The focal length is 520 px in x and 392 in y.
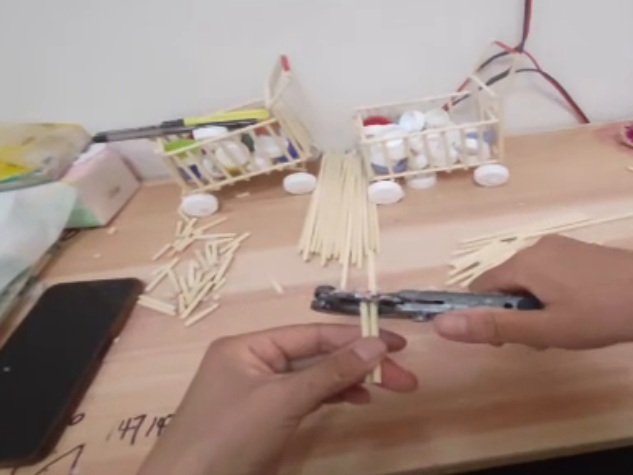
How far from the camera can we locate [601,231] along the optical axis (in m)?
0.400

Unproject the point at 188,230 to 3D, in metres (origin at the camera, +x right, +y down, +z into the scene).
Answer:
(-0.114, -0.012, 0.518)

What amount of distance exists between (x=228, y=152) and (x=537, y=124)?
12.99 inches

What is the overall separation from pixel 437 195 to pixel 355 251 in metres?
0.112

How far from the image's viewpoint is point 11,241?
494mm

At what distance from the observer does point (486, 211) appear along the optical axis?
45.2 centimetres

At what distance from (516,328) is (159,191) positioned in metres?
0.460

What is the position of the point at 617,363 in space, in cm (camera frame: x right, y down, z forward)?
(18.2, 10.1, 31.0)

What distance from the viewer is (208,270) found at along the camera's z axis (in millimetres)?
468

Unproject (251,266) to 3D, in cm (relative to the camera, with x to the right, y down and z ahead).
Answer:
(-5.0, 2.8, 45.8)

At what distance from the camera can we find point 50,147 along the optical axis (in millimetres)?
513

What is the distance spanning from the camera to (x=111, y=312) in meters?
0.449

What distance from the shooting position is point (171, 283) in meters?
0.465

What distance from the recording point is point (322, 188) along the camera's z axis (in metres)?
0.517

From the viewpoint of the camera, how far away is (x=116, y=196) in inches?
22.38
